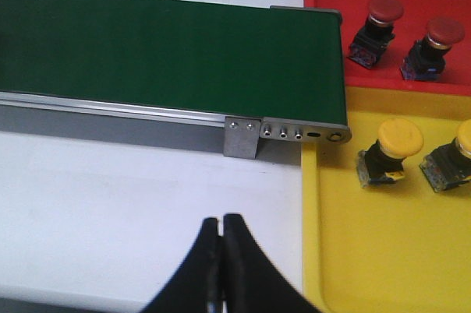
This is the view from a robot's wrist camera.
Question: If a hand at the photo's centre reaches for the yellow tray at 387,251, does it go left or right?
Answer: Right.

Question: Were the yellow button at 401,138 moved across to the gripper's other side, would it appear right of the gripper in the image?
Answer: No.

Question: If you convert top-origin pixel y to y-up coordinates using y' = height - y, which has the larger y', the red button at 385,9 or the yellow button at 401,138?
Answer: The red button.

